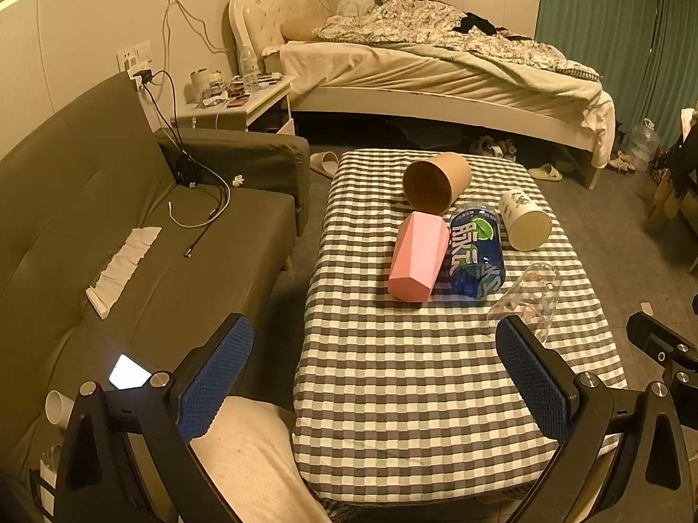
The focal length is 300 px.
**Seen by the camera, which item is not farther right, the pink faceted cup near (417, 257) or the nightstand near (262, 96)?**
the nightstand

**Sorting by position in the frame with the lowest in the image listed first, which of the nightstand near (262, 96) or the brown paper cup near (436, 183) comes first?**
the brown paper cup

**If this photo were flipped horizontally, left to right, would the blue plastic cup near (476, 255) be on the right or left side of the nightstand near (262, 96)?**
left

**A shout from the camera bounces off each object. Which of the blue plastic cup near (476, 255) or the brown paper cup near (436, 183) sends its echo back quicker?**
the blue plastic cup

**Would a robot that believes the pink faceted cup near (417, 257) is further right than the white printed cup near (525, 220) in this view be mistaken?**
yes

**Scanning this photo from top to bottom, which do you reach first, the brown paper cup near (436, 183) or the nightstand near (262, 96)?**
the nightstand

